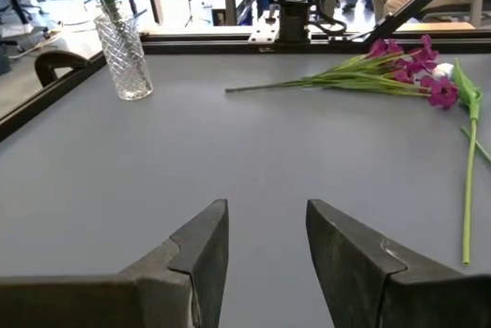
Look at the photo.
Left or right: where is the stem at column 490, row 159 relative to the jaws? Right.
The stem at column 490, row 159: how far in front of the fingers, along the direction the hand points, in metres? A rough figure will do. It's 0.19m.
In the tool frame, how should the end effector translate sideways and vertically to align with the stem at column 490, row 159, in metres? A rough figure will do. The gripper should go 0.24m right and 0.04m down.
